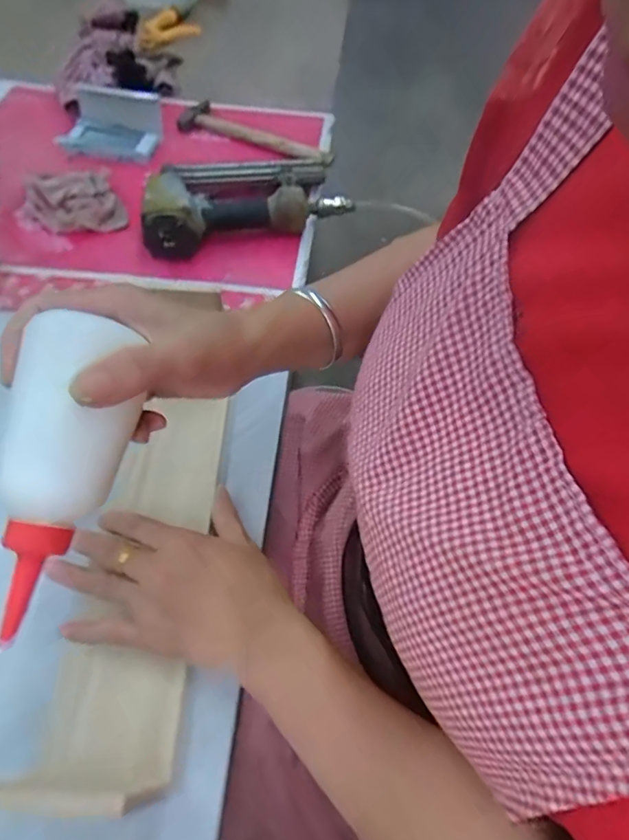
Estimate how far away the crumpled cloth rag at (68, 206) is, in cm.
64.6
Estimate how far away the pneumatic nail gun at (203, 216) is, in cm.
63.1
